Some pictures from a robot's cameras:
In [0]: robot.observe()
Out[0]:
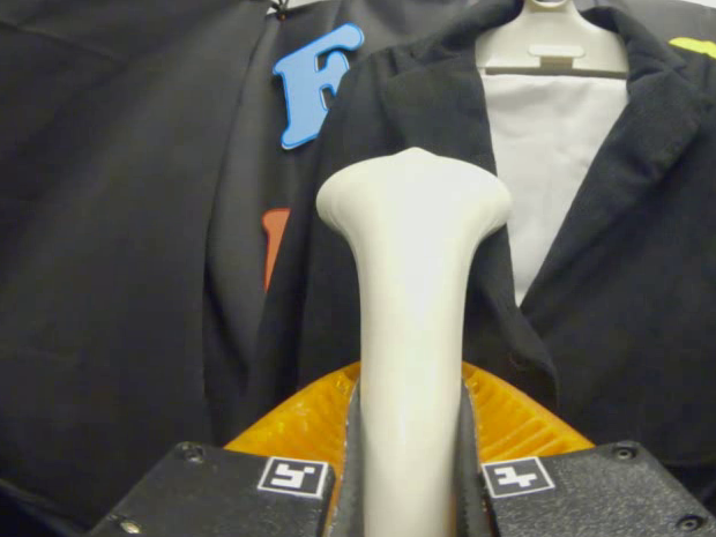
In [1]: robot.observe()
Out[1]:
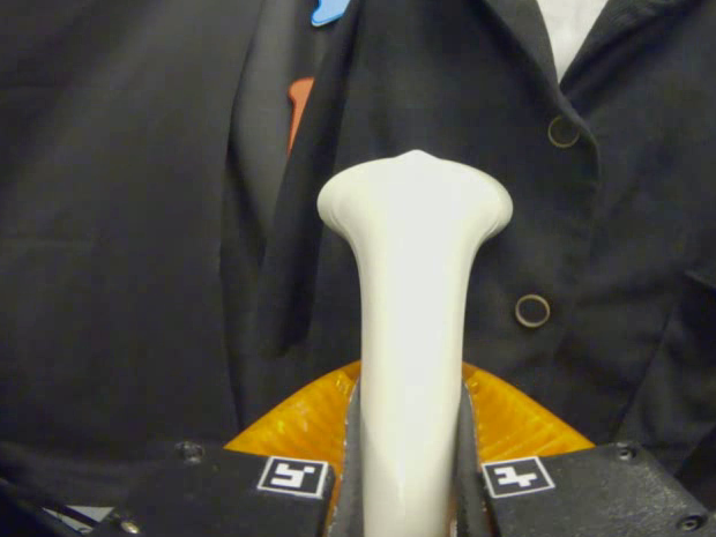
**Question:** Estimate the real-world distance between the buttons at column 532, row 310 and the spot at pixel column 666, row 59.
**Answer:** around 197 mm

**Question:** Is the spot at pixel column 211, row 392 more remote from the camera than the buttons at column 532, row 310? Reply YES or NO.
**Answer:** YES

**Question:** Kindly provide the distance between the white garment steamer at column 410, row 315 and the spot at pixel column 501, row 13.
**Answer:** around 211 mm

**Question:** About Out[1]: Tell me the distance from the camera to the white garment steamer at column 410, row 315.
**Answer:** around 120 mm

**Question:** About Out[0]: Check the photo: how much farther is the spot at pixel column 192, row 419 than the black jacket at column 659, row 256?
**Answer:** around 485 mm

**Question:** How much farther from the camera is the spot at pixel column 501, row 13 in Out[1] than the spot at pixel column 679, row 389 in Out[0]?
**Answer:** 28 mm

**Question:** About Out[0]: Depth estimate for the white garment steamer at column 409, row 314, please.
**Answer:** around 118 mm

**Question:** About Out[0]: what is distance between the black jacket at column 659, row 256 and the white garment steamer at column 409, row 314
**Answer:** around 149 mm

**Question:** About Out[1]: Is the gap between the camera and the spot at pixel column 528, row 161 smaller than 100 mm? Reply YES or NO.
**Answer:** NO

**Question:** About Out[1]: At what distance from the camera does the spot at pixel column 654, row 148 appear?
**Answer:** around 145 mm

